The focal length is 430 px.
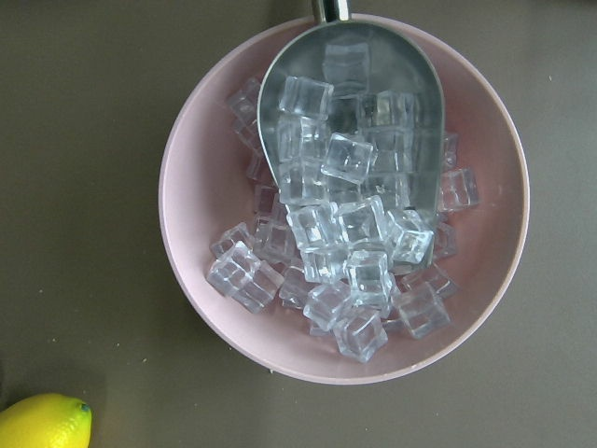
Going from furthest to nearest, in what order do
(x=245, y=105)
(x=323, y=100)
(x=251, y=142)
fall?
(x=251, y=142), (x=245, y=105), (x=323, y=100)

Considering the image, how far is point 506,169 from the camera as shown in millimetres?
243

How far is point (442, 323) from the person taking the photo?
0.820 feet

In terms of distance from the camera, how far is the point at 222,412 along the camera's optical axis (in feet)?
1.095

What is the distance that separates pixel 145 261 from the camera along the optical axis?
0.336m

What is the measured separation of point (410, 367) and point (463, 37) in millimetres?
248

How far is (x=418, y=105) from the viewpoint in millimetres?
233

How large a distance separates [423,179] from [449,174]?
0.046m

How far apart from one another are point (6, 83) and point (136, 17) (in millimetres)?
116

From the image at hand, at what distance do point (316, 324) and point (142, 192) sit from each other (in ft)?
0.564

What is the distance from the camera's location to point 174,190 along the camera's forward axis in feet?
0.806

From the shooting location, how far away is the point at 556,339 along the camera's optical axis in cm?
32.6

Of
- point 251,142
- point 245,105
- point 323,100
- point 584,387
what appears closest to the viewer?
point 323,100

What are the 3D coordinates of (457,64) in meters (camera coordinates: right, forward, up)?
(0.085, 0.234, 0.085)

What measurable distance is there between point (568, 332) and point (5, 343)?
0.437 metres

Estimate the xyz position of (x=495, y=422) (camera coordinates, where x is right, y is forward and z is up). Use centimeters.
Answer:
(14.9, 32.7, -15.2)

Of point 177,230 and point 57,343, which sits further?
point 57,343

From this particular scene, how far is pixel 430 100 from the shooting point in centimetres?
22.4

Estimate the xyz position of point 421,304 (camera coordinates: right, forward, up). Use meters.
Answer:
(0.071, 0.253, -0.048)

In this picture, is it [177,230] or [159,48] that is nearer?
[177,230]

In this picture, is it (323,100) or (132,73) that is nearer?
(323,100)

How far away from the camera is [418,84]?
0.227 m

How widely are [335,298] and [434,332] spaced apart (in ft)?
0.200
